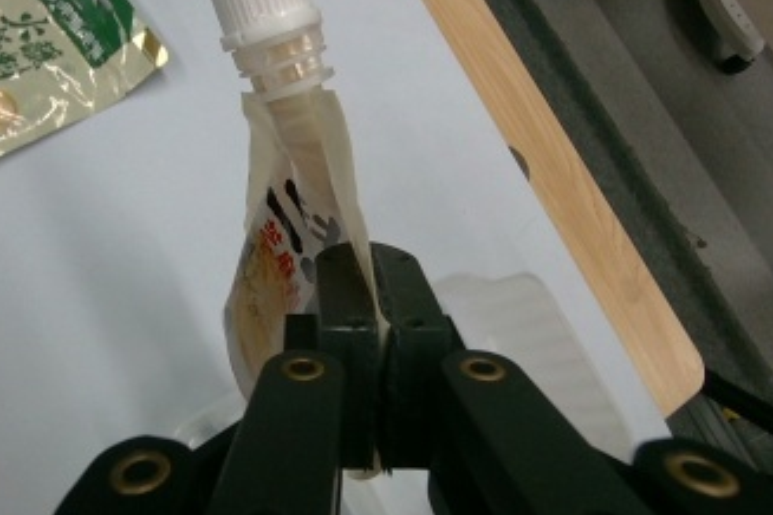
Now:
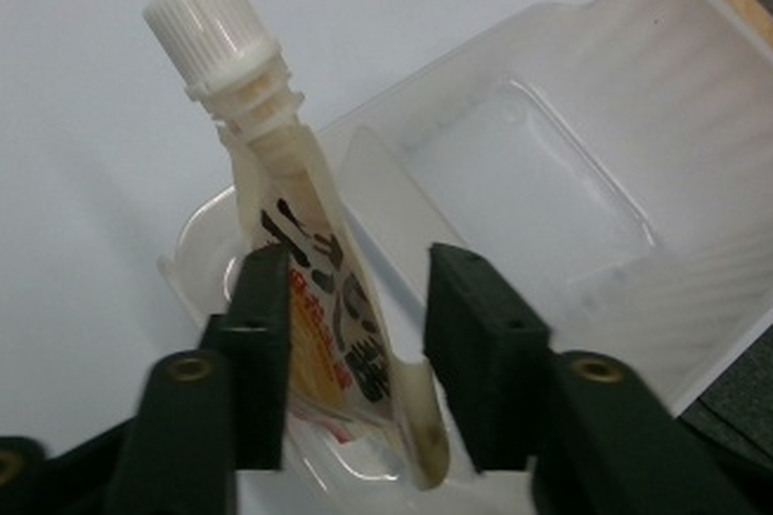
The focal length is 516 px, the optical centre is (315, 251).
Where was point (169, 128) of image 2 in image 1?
[164, 313]
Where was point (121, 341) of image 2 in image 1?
hidden
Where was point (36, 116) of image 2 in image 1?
[59, 291]
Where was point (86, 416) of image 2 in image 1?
out of view
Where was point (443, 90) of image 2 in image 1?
hidden
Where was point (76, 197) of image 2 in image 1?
[82, 365]
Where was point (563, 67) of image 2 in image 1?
[471, 307]
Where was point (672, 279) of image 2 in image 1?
hidden
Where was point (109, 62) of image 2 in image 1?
[125, 249]
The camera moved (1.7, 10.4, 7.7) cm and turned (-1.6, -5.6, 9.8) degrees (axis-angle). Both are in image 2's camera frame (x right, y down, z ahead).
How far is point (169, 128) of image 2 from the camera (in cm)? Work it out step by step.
Match in image 1: (164, 313)
Lens distortion: small
With the camera's turn undone = (164, 313) rotated by (1.6, 5.6, -9.8) degrees = (229, 317)
Shift in y = 317 - 128 = 189 px
Pixels from centre = 317 - 251 = 66 px
Depth = (focal length * move down - pixels from centre * move ahead) / shift = (516 * 10.4 - 66 * 7.7) / 189 = (5366.4 - 508.2) / 189 = 4858.2 / 189 = 25.7 cm
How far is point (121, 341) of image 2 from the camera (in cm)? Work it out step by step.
Match in image 1: hidden, so can't triangulate
Depth: about 22.5 cm
